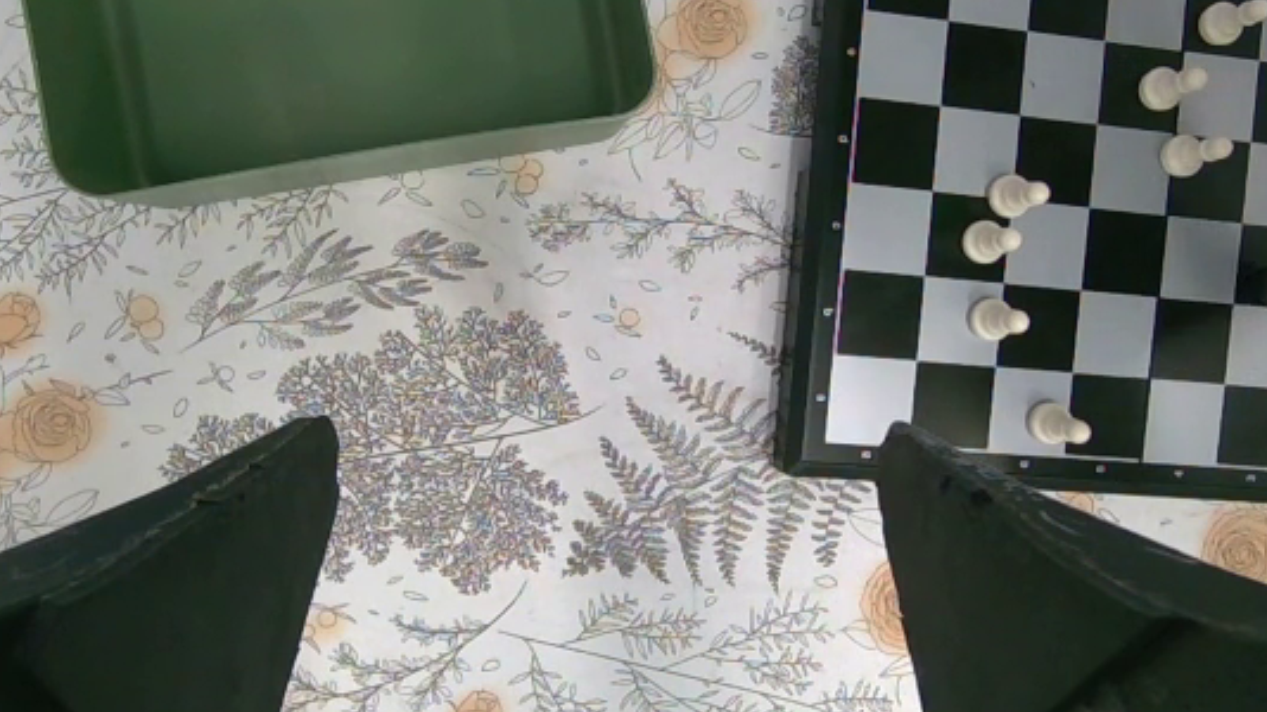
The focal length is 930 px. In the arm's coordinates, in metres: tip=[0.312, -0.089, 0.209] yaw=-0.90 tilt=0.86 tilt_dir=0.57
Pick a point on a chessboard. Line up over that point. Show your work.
Chessboard: at (997, 20)
Going straight down, the gripper lands at: (544, 367)
Error right in the picture ≈ 0.166 m
Error up in the picture ≈ 0.132 m
Picture right, in the arm's axes = (cos(yaw), sin(yaw)) = (cos(-0.90), sin(-0.90)) = (0.622, -0.783)
Picture up, in the arm's axes = (-sin(yaw), cos(yaw)) = (0.783, 0.622)
Move = error right × picture right + error up × picture up = 0.166 × (0.622, -0.783) + 0.132 × (0.783, 0.622) = (0.207, -0.048) m
Target = tip + move = (0.312, -0.089) + (0.207, -0.048) = (0.519, -0.137) m
Distance to move = √(0.207² + (-0.048)²) = 0.212 m
Already lined up (within 0.02 m)? 0.212 ≥ 0.02, so no
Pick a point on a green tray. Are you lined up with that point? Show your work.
Green tray: at (221, 60)
Going straight down, the gripper lands at: (544, 367)
Error right in the picture ≈ -0.116 m
Error up in the picture ≈ 0.108 m
Picture right, in the arm's axes = (cos(yaw), sin(yaw)) = (cos(-0.90), sin(-0.90)) = (0.622, -0.783)
Picture up, in the arm's axes = (-sin(yaw), cos(yaw)) = (0.783, 0.622)
Move = error right × picture right + error up × picture up = -0.116 × (0.622, -0.783) + 0.108 × (0.783, 0.622) = (0.012, 0.158) m
Target = tip + move = (0.312, -0.089) + (0.012, 0.158) = (0.324, 0.069) m
Distance to move = √(0.012² + 0.158²) = 0.158 m
Lined up (within 0.02 m)? 0.158 ≥ 0.02, so no
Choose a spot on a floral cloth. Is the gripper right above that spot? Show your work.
Floral cloth: at (601, 653)
Going straight down, the gripper lands at: (544, 367)
Error right in the picture ≈ 0.024 m
Error up in the picture ≈ -0.110 m
Picture right, in the arm's axes = (cos(yaw), sin(yaw)) = (cos(-0.90), sin(-0.90)) = (0.622, -0.783)
Picture up, in the arm's axes = (-sin(yaw), cos(yaw)) = (0.783, 0.622)
Move = error right × picture right + error up × picture up = 0.024 × (0.622, -0.783) + (-0.110) × (0.783, 0.622) = (-0.071, -0.087) m
Target = tip + move = (0.312, -0.089) + (-0.071, -0.087) = (0.241, -0.176) m
Distance to move = √((-0.071)² + (-0.087)²) = 0.112 m
Lined up (within 0.02 m)? 0.112 ≥ 0.02, so no
